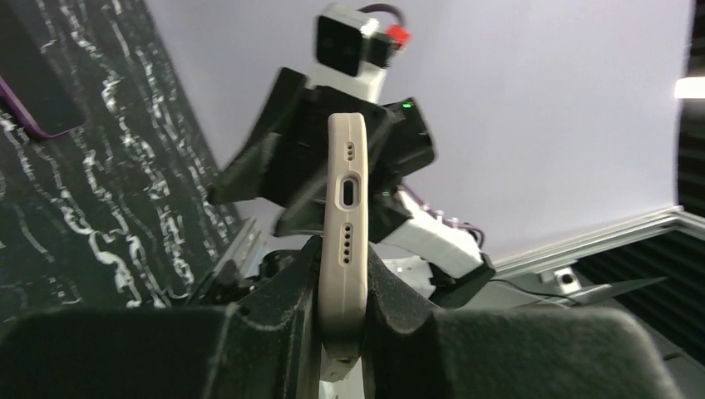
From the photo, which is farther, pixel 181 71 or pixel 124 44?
pixel 181 71

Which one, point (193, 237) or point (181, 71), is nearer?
point (193, 237)

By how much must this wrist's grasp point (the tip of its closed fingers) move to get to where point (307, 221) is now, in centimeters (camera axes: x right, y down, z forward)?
(-2.3, -0.6, 8.2)

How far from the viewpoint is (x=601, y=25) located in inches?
26.18

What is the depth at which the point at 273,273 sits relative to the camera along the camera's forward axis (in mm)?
495

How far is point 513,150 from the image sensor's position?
29.65 inches

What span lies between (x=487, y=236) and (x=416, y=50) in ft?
1.43

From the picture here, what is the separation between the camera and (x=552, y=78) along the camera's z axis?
0.70 meters

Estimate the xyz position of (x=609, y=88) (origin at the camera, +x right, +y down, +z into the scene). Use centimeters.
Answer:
(52.5, -22.8, 70.5)

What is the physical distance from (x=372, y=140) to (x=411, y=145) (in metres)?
0.10

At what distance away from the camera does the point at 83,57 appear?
41.0cm

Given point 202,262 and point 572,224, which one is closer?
point 202,262

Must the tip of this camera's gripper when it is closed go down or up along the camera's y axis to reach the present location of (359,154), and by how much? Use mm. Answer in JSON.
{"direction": "up", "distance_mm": 33}

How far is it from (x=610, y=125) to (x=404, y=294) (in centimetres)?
85.5

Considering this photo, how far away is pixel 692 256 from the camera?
246.0 centimetres

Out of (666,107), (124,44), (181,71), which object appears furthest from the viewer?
(666,107)

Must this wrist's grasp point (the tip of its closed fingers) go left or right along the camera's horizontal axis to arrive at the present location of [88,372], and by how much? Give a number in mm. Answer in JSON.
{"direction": "left", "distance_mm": 20}

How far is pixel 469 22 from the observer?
0.67 m

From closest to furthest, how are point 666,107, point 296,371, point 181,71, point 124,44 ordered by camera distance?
1. point 296,371
2. point 124,44
3. point 181,71
4. point 666,107

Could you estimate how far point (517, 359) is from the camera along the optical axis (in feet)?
0.10

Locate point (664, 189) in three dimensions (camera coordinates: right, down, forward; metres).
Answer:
(0.702, -0.031, 0.782)

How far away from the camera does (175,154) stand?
21.78 inches

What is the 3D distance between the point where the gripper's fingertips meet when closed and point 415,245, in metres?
0.33

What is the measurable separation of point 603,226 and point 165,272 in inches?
35.19

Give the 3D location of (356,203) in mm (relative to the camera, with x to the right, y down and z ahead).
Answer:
(3, 0, 101)

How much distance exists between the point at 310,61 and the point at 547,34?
0.45 meters

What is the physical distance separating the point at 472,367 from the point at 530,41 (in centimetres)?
79.9
